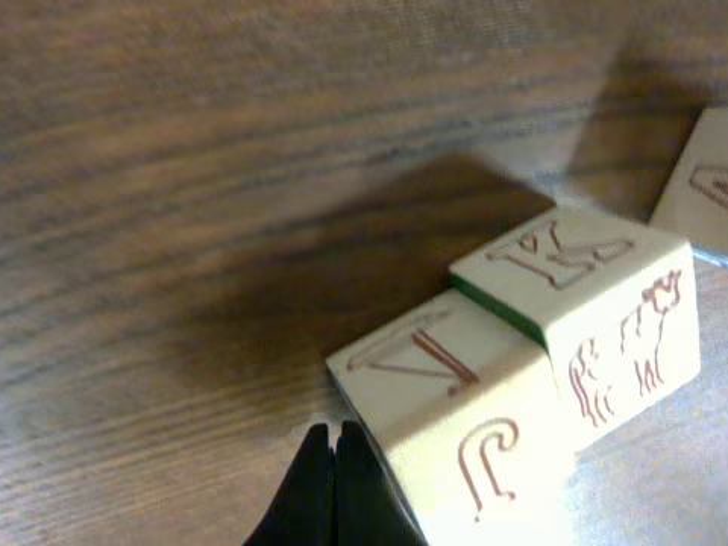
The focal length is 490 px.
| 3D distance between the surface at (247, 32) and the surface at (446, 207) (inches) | 1.9 |
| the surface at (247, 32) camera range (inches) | 3.0 |
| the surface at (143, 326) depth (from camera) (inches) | 3.3 |
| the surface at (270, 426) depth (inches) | 3.9 |
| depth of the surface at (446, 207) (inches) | 3.9 |
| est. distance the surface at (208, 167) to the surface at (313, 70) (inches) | 0.9 |
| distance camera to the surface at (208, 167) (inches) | 3.2 |
